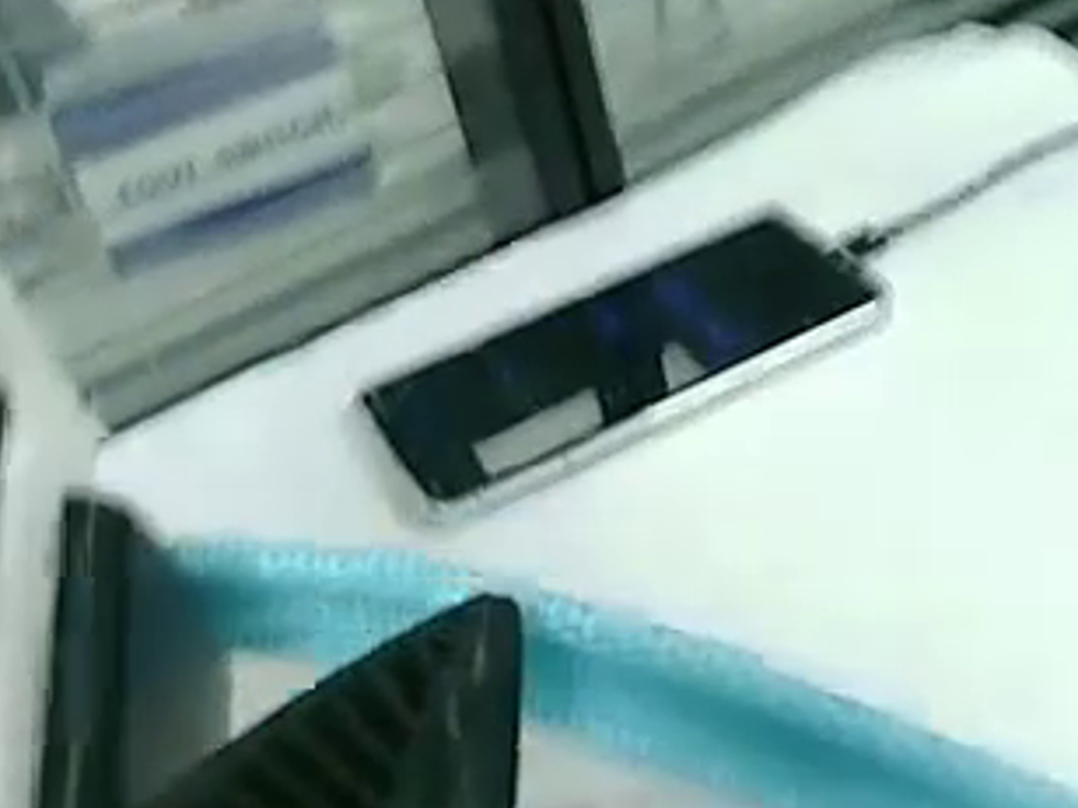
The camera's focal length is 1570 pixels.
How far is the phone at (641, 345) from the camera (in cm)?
51.5
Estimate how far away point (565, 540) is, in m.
0.456
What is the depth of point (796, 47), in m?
0.643
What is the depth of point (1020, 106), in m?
0.580
